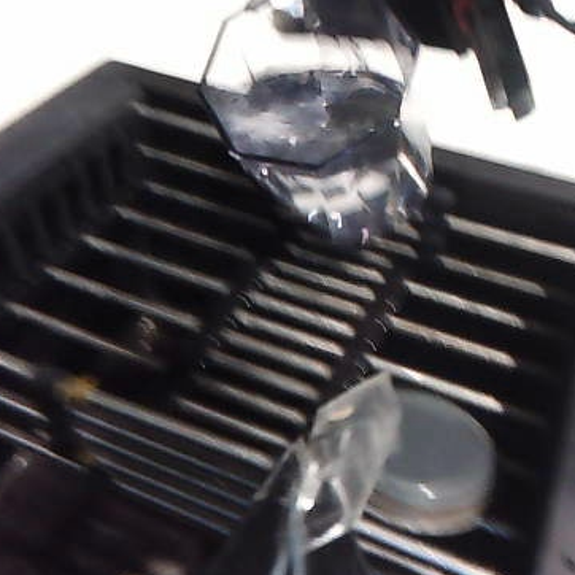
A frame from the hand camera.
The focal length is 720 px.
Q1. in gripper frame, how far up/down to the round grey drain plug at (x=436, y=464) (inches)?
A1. 7.2 in down.

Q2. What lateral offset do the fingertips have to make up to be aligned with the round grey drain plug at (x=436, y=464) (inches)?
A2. 1.5 in to the right.

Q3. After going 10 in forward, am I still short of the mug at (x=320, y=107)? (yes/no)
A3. No.

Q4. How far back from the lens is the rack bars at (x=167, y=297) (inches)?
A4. 17.0 in.

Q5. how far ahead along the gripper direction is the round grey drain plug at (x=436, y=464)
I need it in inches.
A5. 6.5 in.

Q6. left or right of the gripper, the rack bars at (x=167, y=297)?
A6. Left.

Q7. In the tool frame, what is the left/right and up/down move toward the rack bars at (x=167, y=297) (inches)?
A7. 4.5 in to the left / 7.1 in down.

